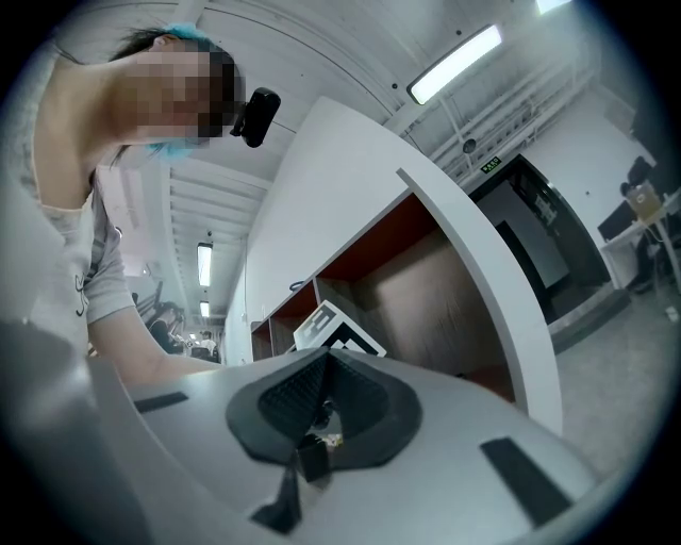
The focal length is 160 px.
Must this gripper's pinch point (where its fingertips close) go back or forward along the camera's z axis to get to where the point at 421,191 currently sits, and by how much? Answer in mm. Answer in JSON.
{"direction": "forward", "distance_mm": 75}

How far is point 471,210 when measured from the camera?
0.788ft

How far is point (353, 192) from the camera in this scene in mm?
505

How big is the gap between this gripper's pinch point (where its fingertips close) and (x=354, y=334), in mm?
57

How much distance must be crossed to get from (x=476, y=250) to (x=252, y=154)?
1.864 m

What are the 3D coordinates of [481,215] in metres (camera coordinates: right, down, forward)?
(0.269, -0.104, 0.227)

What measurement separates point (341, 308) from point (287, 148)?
1710 mm

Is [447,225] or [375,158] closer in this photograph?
[447,225]

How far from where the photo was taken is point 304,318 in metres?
0.604

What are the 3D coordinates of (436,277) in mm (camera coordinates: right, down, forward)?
(192, 10, 274)

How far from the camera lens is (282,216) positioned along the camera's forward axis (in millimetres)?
1027

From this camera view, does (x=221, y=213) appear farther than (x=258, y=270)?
Yes

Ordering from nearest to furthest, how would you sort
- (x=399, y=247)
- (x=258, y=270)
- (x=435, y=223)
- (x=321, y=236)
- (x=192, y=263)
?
(x=435, y=223)
(x=399, y=247)
(x=321, y=236)
(x=258, y=270)
(x=192, y=263)

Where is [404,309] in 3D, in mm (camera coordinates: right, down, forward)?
(145, 78, 315)

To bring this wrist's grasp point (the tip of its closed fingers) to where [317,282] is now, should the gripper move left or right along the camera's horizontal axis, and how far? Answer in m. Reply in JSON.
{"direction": "left", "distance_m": 0.031}

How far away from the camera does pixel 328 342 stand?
153mm

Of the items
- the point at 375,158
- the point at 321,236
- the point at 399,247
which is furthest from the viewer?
the point at 321,236

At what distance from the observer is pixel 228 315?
10.851 ft

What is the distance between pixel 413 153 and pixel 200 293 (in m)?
4.449

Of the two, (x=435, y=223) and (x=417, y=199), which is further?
(x=435, y=223)

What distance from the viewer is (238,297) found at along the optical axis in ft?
7.047

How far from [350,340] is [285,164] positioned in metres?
1.572

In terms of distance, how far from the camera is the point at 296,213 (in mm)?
848

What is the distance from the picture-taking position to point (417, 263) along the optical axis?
306mm

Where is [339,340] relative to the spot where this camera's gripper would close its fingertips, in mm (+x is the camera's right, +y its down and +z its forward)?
(12, 16, 48)

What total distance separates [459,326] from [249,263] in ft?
6.352

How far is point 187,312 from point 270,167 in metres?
4.661
